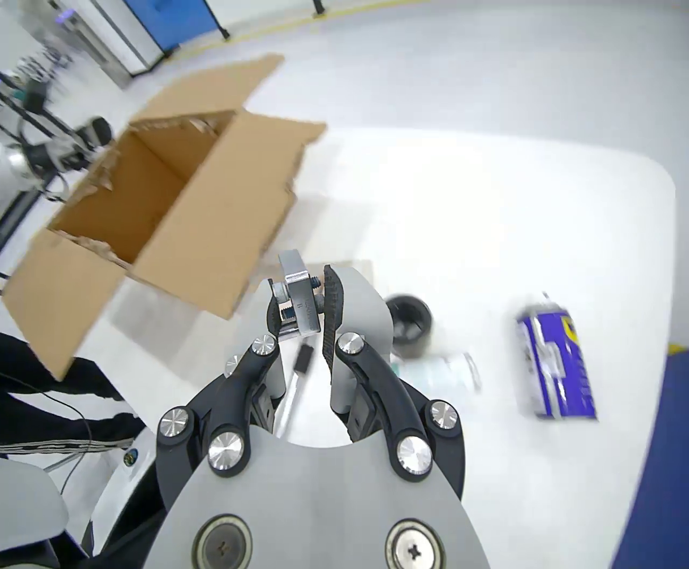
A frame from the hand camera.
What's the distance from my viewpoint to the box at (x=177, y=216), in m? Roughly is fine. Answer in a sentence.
The camera is separated from the box at (x=177, y=216) by 0.27 metres.
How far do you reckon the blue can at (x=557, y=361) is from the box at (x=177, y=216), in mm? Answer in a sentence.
Between the blue can at (x=557, y=361) and the box at (x=177, y=216), the distance is 379 millimetres.
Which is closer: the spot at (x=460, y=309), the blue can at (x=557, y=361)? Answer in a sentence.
In the comparison between the spot at (x=460, y=309) and the blue can at (x=557, y=361), the closer to the camera is the blue can at (x=557, y=361).
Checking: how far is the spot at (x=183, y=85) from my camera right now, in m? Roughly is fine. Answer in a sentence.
In this image, the depth of the spot at (x=183, y=85) is roughly 0.43 metres.
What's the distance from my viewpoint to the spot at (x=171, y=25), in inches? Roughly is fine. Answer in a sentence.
In camera coordinates, the spot at (x=171, y=25) has a depth of 126 inches.
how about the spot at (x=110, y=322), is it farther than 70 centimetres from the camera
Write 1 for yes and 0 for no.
0
